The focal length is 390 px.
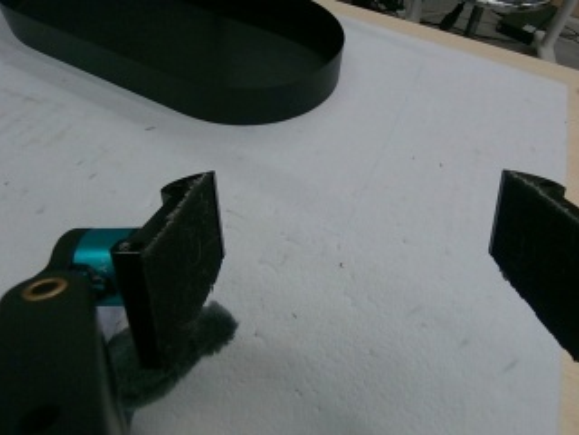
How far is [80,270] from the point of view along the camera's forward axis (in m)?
0.083

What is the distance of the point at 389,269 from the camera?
20.2 cm

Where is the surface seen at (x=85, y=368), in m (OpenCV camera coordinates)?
(-0.026, 0.020, 0.053)

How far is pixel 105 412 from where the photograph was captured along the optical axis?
0.047 metres

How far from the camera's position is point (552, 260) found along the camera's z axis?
8.2 centimetres

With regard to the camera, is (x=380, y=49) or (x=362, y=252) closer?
(x=362, y=252)

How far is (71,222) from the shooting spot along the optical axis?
0.714 feet

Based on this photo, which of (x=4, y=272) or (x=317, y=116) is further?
(x=317, y=116)

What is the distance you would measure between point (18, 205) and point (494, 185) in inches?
10.99

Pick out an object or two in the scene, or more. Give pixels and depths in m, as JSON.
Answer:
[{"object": "toy", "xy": [190, 359], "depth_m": 0.172}]

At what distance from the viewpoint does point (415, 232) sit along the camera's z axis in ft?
0.715

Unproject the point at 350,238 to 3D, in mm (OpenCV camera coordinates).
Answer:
(34, 11, 215)

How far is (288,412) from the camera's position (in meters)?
0.158

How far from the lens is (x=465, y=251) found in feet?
0.691

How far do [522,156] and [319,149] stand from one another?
5.68 inches

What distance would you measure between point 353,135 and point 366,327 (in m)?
0.142

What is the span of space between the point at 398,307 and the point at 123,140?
0.647 ft

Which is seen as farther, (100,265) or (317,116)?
(317,116)
